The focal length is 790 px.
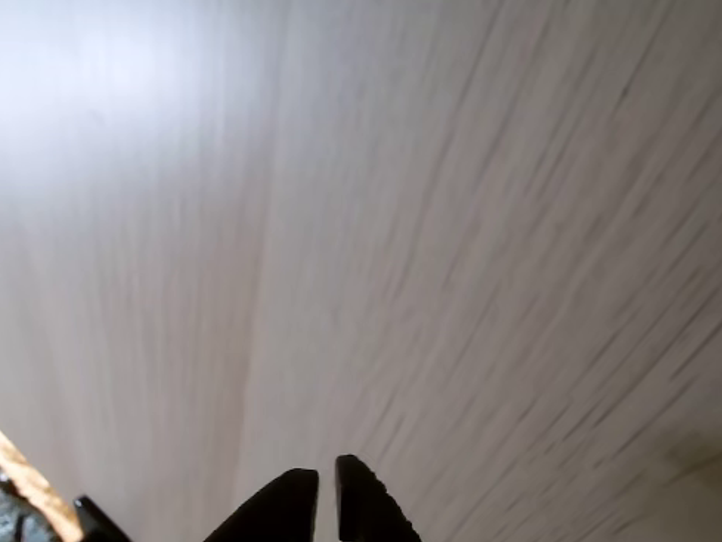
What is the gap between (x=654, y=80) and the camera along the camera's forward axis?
0.447ft

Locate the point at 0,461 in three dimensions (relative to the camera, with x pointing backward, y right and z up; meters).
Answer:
(-1.366, -0.638, -0.340)

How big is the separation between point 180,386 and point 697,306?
0.228m

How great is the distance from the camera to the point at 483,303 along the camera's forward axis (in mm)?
188

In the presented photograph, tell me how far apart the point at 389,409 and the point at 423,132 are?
0.309 feet

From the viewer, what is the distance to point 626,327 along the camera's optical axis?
164 millimetres

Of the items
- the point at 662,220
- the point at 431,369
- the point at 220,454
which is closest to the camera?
the point at 662,220

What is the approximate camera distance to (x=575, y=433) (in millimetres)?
189

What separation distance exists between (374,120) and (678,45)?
0.235 feet

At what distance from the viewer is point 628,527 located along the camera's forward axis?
192mm

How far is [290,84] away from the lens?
196 millimetres

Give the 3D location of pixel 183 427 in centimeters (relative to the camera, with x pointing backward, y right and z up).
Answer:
(-34.8, -7.9, -7.0)

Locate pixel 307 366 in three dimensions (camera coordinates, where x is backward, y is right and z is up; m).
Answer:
(-0.253, -0.017, -0.031)

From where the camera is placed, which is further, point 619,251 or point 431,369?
point 431,369

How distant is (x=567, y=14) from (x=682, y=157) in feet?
0.106

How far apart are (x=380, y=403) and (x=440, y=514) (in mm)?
39

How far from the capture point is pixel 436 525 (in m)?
0.229

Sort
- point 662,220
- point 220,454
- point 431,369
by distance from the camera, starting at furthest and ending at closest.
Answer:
point 220,454 > point 431,369 > point 662,220

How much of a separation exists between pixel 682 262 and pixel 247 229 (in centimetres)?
13.1

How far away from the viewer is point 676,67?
133 mm

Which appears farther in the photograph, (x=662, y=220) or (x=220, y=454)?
(x=220, y=454)

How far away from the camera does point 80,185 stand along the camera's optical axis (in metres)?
0.300

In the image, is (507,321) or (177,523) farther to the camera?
(177,523)
